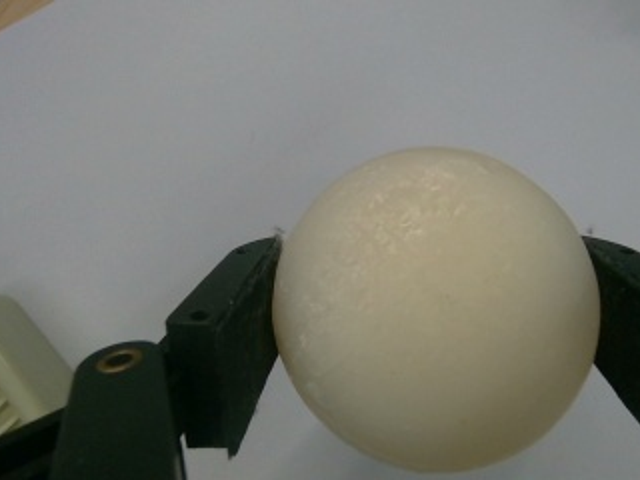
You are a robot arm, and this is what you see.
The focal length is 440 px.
Prompt: Set the gripper width for the cream-white ball: how wide is it? (Unit: cm) Reply in plain English.
Response: Probably around 6.1cm.

Prompt: For this image, determine the depth of the cream-white ball. (Unit: cm) Reply in plain English.
Response: Around 7.4cm.

